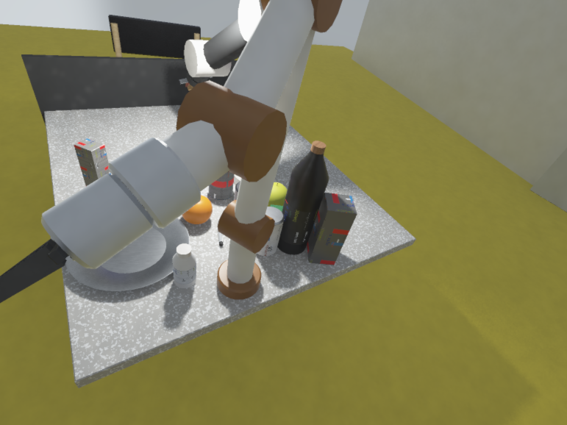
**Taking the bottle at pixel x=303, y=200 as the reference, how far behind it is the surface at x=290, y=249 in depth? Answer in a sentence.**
The surface at x=290, y=249 is 0.109m farther back.

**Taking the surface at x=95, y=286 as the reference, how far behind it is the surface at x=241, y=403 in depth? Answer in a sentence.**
The surface at x=241, y=403 is 0.461m farther back.

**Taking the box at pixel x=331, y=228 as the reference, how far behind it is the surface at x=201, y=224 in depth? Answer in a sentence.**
The surface at x=201, y=224 is 0.116m farther back.

